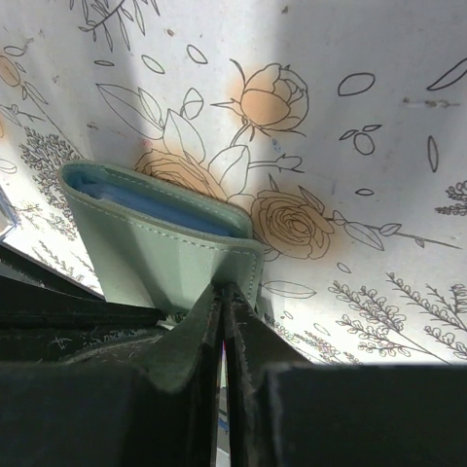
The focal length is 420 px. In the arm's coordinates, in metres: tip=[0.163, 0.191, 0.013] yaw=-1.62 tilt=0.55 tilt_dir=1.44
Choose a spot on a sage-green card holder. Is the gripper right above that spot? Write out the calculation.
Sage-green card holder: at (171, 243)
Where the gripper would land: (239, 269)
Offset right in the picture ≈ -0.017 m
Offset up in the picture ≈ 0.018 m
Picture right, in the arm's axes = (cos(yaw), sin(yaw)) = (cos(-1.62), sin(-1.62)) = (-0.049, -0.999)
Picture up, in the arm's axes = (-sin(yaw), cos(yaw)) = (0.999, -0.049)
Move = offset right × picture right + offset up × picture up = -0.017 × (-0.049, -0.999) + 0.018 × (0.999, -0.049) = (0.019, 0.016) m
Goal = tip + move = (0.163, 0.191) + (0.019, 0.016) = (0.182, 0.207) m
Length of the move = √(0.019² + 0.016²) = 0.025 m
Lined up (within 0.02 m)? 0.025 ≥ 0.02, so no
